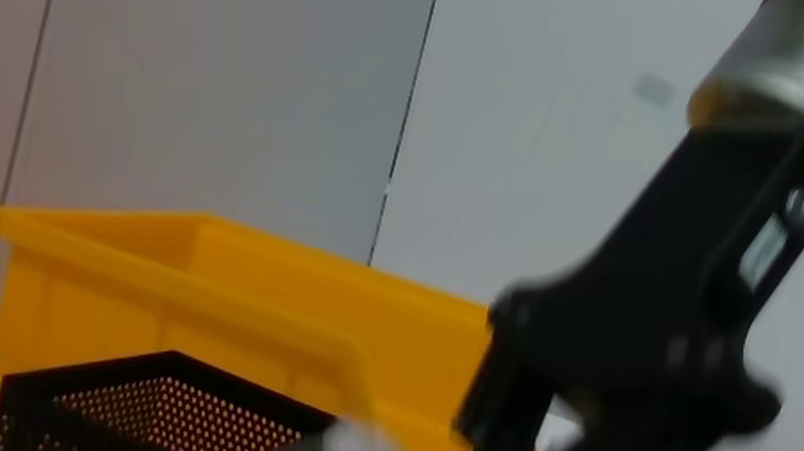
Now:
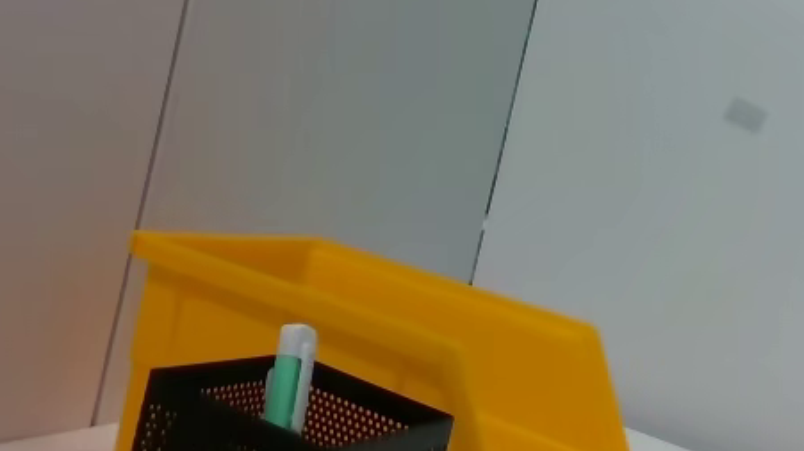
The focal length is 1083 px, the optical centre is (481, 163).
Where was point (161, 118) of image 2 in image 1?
[30, 81]
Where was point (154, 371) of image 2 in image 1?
[6, 376]
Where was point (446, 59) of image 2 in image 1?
[348, 24]
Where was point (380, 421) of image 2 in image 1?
[269, 427]
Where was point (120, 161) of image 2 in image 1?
out of view
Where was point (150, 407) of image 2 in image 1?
[2, 417]
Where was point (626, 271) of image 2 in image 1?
[531, 247]
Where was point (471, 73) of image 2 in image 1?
[375, 40]
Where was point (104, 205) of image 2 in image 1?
out of view
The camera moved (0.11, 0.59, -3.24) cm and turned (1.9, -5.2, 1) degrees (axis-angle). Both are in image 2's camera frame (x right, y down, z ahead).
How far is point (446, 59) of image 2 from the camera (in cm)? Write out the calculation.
Match in image 1: (348, 24)
Lens distortion: small
Without the rotation = (348, 24) rotated by (-1.9, 5.2, -1) degrees = (445, 63)
Shift in y = 63 - 59 = 4 px, too small to triangulate
Depth by eye: about 84.2 cm
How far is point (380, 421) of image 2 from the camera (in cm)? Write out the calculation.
Match in image 1: (269, 427)
Lens distortion: small
Without the rotation = (269, 427) rotated by (-1.9, 5.2, -1) degrees = (373, 464)
Shift in y = 464 - 421 = 43 px
Pixels from centre = 464 - 163 = 301 px
Depth = (focal length * move down - pixels from centre * move ahead) / shift = (1083 * 0.59 - 301 * (-3.24)) / 43 = (638.97 - (-975.24)) / 43 = 1614.21 / 43 = 37.5 cm
